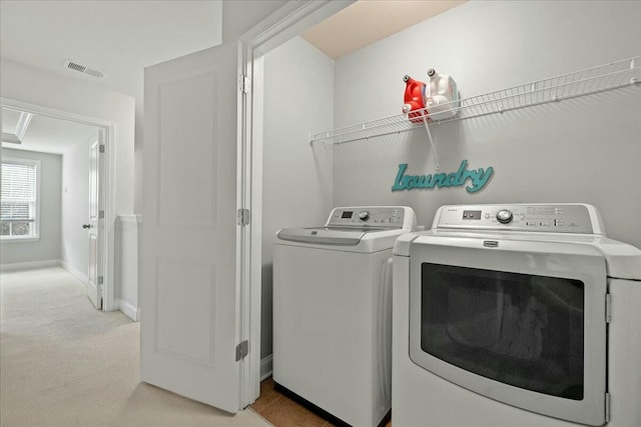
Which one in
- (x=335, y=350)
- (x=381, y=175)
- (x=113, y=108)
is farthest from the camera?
(x=113, y=108)

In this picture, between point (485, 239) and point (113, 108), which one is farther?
point (113, 108)

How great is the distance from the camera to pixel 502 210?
4.71ft

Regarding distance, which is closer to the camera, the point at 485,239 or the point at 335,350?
the point at 485,239

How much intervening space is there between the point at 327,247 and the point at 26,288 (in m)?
4.90

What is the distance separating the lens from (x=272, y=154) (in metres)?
1.93

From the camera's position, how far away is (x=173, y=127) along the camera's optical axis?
1.71 m

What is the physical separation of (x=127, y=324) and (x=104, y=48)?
242 centimetres

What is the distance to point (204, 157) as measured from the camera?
1.61 m

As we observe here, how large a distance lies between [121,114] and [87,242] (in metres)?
2.20

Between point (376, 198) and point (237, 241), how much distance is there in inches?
42.8

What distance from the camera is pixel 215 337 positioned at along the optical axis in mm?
1573

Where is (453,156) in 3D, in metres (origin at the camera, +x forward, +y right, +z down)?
(1.85, 0.82, -0.35)

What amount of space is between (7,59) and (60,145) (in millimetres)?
3165

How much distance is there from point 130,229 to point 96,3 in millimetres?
1946

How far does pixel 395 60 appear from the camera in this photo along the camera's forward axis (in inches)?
83.4

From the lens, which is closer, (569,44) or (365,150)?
(569,44)

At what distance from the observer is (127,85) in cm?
308

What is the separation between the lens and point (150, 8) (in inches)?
78.7

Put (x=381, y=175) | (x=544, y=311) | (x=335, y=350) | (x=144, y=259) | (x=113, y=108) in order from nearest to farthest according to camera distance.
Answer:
(x=544, y=311) < (x=335, y=350) < (x=144, y=259) < (x=381, y=175) < (x=113, y=108)

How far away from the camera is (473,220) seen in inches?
59.5

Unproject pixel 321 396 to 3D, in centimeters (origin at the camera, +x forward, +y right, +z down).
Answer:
(149, 0, 92)

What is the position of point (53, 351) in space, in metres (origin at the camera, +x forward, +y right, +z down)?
(2.22, -1.99, 1.03)
